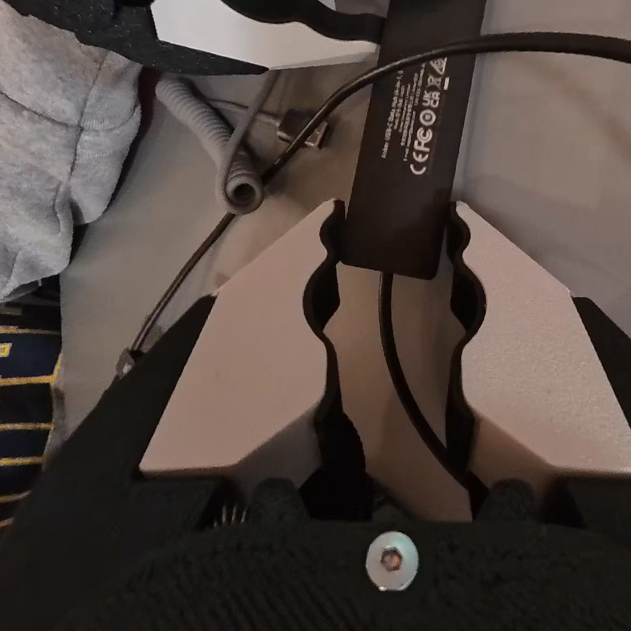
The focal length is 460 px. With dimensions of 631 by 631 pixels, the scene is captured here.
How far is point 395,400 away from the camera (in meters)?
0.164

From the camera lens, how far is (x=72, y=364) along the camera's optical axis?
389 millimetres

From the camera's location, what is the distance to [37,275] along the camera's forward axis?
0.398 meters

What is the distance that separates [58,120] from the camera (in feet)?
0.976

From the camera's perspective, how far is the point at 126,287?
33.2 cm

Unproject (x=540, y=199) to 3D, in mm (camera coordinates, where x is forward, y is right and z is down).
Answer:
(124, 68, -36)

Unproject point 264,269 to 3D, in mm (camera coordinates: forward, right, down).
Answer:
(106, -10, -12)

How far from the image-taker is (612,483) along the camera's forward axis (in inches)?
2.35

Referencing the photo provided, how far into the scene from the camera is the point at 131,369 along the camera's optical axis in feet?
0.288

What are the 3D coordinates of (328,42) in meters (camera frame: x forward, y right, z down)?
(0.149, 0.005, -0.097)

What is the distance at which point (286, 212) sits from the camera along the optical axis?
21.4 cm

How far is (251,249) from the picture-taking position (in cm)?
23.2
